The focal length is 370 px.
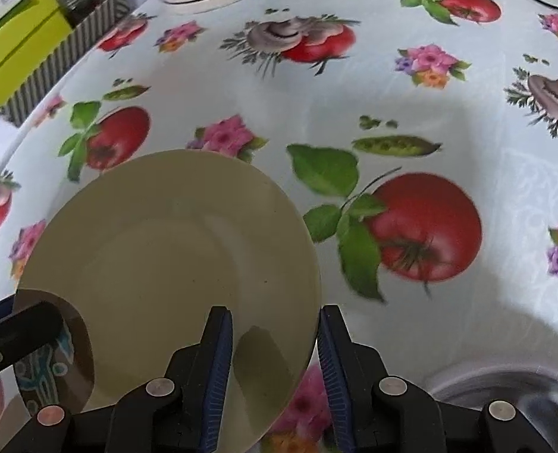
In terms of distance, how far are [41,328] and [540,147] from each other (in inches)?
11.88

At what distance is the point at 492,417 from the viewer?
0.205ft

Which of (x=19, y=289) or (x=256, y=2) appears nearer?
(x=19, y=289)

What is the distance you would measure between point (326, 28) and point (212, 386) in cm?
30.0

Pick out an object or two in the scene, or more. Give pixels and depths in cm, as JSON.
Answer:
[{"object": "cream plate", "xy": [176, 247], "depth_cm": 15.5}]

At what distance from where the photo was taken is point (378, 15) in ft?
0.928

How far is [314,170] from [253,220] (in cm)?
8.9

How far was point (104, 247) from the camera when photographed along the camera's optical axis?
6.41 inches

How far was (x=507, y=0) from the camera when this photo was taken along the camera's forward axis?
0.882ft

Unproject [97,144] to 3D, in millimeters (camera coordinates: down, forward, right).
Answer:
(-70, 282, -156)

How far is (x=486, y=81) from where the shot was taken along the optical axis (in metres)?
0.226

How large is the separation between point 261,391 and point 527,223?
0.171m

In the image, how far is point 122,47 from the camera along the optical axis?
13.85 inches

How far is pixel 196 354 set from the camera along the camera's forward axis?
0.093 meters

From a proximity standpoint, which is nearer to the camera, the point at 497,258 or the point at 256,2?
the point at 497,258

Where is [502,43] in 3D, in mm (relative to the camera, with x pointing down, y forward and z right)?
(-155, 242, 192)

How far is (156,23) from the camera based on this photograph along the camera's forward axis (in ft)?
1.180

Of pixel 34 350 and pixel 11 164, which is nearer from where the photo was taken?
pixel 34 350
